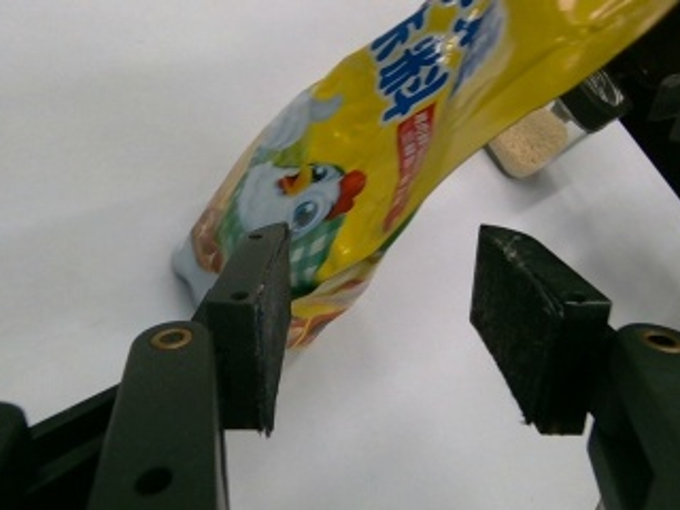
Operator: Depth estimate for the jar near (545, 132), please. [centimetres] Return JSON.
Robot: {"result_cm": 33.0}
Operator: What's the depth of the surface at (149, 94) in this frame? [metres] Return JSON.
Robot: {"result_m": 0.226}
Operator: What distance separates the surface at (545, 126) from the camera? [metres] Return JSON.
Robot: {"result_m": 0.328}
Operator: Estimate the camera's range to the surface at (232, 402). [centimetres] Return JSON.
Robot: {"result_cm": 8.0}
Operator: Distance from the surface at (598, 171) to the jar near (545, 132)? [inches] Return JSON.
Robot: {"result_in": 6.5}
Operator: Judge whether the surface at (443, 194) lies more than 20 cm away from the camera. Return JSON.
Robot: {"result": true}
